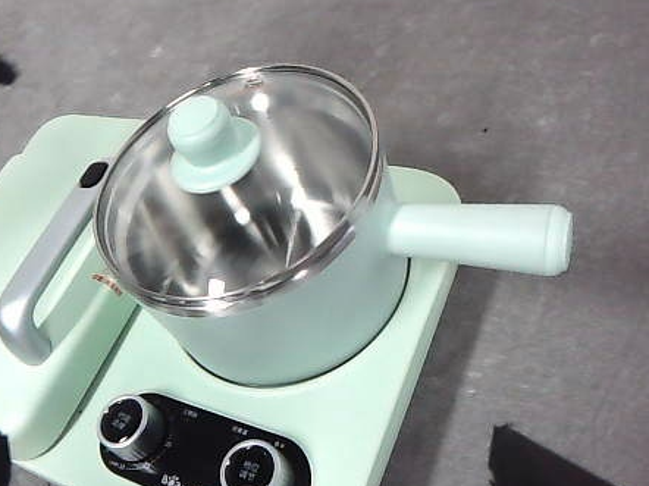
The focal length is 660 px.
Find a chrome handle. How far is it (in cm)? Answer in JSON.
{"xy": [18, 329], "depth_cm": 38.5}
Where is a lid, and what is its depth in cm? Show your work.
Pixel: (235, 191)
Opposite edges: (105, 260), (373, 120)
Size in pixels = sqrt((373 - 105)^2 + (260 - 120)^2) = 302 px
True size: about 15.5 cm
Depth = focal length * true size / size in pixels = 660 * 15.5 / 302 = 33.9 cm
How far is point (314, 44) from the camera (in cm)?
62.4
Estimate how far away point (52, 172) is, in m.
0.507
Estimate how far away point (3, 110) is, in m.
0.771
